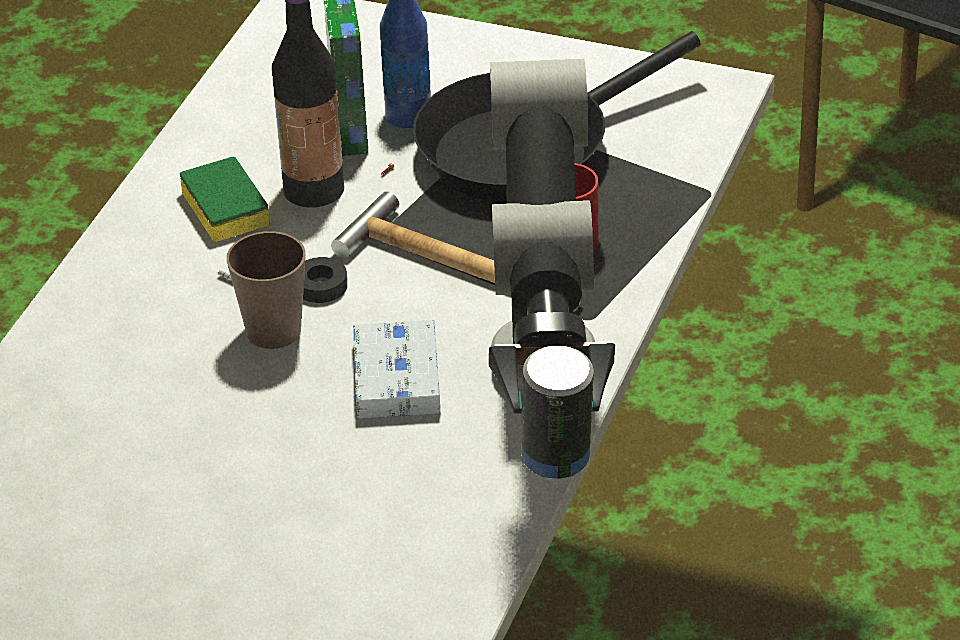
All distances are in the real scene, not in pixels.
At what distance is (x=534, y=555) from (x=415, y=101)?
78.9 cm

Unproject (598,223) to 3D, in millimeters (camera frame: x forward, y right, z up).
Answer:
(3368, 142, 116)

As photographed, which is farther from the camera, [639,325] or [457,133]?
[457,133]

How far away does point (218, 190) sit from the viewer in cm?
343.8

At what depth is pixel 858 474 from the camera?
4270 millimetres

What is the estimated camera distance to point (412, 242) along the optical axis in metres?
3.37

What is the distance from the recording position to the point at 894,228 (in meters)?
4.73

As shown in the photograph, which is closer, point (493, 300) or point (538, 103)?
point (538, 103)

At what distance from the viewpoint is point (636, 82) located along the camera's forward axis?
3.57 meters

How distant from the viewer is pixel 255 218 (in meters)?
3.42

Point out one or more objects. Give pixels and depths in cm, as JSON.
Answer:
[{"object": "hammer", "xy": [408, 240], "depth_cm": 336.8}]

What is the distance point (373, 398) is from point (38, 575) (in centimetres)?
42.6

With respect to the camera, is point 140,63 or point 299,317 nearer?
point 299,317

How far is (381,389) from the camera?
315.4 cm

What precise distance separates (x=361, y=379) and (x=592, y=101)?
572 millimetres

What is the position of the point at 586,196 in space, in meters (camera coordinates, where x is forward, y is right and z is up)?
(3.310, 0.126, 0.146)

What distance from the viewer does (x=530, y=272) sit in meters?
2.76

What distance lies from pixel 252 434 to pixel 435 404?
0.21 metres
